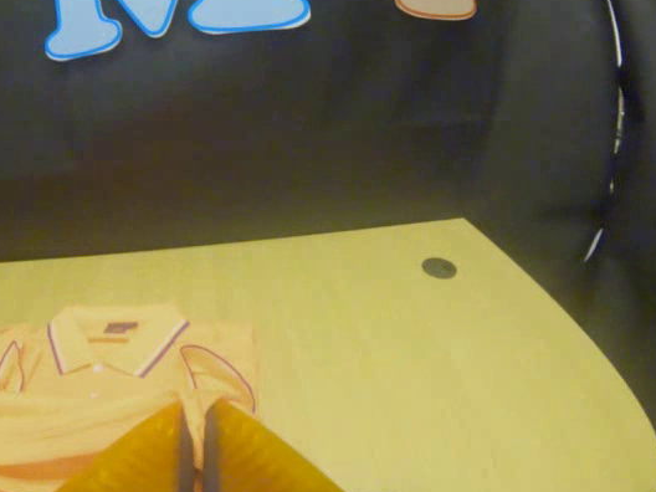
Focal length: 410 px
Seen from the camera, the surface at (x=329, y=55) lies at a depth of 47.4 cm.
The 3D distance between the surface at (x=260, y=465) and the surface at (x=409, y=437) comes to 28.0 cm.
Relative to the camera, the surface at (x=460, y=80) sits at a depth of 54.8 cm.
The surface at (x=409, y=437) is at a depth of 32.6 cm.
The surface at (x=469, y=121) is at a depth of 59.7 cm.
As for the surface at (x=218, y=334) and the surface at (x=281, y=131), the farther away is the surface at (x=281, y=131).
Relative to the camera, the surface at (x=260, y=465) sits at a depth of 9.7 cm.
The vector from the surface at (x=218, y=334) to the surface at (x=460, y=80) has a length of 53.7 cm.
